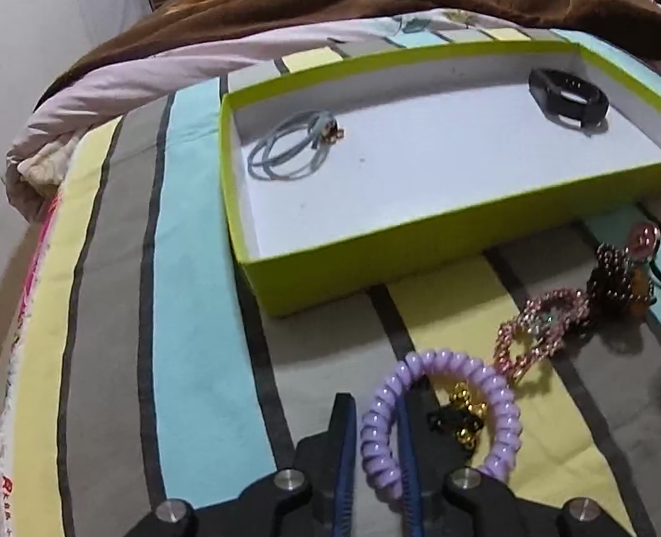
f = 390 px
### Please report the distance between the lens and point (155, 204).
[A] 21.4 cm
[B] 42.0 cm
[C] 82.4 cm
A

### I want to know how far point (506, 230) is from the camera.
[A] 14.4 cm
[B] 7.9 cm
A

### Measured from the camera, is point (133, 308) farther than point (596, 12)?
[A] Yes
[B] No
B

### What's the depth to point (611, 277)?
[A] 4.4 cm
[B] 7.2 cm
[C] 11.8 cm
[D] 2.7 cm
C

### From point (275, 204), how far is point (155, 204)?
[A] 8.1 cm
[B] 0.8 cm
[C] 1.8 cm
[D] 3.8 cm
A

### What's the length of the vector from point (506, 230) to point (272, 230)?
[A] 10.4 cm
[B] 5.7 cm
A

